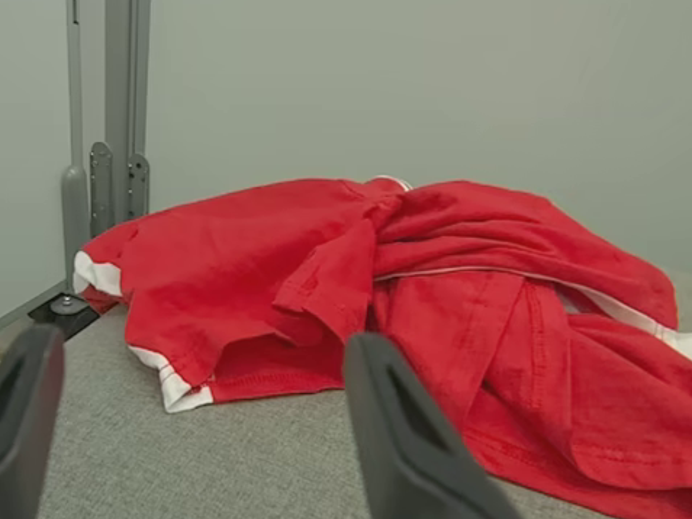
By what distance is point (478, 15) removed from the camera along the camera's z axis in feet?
2.373

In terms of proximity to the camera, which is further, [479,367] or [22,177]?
[22,177]

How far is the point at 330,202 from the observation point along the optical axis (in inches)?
16.30

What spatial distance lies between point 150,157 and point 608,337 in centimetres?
69.8

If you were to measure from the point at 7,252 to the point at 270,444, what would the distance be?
604mm

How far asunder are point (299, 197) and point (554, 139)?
0.405 meters

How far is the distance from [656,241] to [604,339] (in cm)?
49.4

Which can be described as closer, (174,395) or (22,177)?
(174,395)

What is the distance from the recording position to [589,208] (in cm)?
78.0

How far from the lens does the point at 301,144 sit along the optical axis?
0.815 metres

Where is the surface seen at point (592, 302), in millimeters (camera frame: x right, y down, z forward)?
(114, 21, 369)

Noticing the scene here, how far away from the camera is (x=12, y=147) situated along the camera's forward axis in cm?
74.4

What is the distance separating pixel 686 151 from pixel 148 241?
54.5 cm

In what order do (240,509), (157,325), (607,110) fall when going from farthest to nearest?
(607,110)
(157,325)
(240,509)

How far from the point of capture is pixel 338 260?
1.165ft

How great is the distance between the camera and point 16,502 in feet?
0.253

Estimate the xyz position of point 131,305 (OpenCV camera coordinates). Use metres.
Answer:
(-0.111, 0.023, 0.356)

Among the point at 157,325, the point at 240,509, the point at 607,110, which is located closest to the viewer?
the point at 240,509

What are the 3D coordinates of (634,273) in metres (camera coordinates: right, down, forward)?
(0.137, 0.008, 0.382)

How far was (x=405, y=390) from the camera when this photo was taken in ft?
0.317

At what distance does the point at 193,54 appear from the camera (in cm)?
80.9

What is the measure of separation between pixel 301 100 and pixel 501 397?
1.798ft
